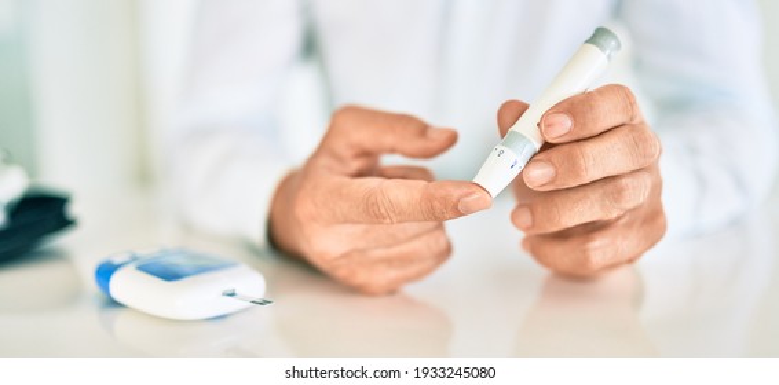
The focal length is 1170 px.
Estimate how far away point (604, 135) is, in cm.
56.7
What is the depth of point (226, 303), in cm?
58.9
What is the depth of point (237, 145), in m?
0.80
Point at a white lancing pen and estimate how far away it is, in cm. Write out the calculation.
Pixel: (551, 96)
Edge pixels: (483, 187), (611, 32)
Span in pixels = √((611 − 483)² + (187 − 32)²) = 201 px
Physical span ≈ 9.7 cm
Depth = focal length × physical span / span in pixels = 1170 × 9.7 / 201 = 56.5 cm
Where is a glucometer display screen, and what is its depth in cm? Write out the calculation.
Pixel: (180, 266)
Edge pixels: (135, 267), (234, 263)
Span in pixels = √((234 − 135)² + (267 − 263)²) = 99 px
Physical span ≈ 5.1 cm
Depth = focal length × physical span / span in pixels = 1170 × 5.1 / 99 = 60.3 cm
